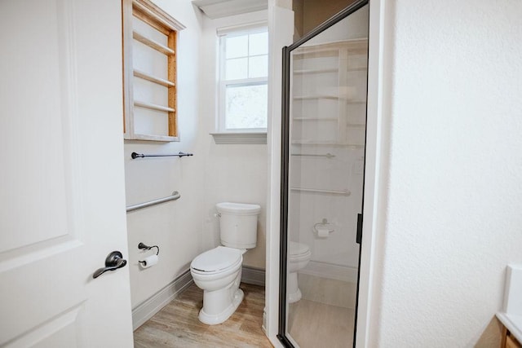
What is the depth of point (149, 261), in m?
1.82
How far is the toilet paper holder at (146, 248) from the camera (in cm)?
194.7
